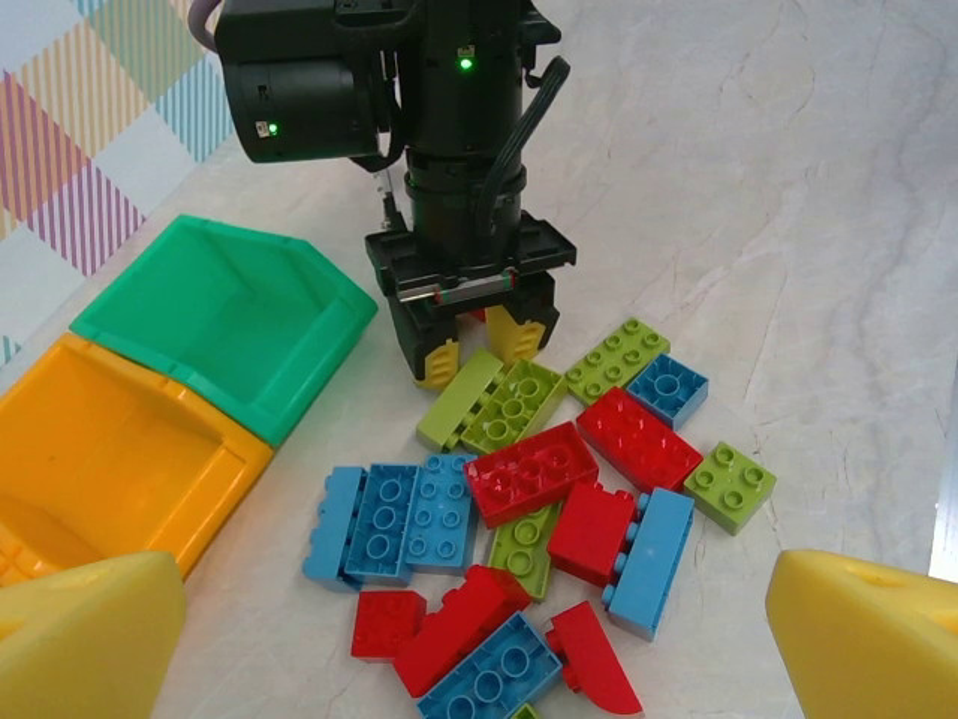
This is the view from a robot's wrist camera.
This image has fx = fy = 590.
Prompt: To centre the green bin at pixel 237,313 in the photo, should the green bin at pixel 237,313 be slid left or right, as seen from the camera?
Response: Right

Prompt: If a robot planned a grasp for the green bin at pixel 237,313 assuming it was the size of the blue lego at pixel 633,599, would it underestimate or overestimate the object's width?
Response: Underestimate

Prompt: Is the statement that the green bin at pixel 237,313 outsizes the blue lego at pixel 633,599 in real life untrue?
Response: No

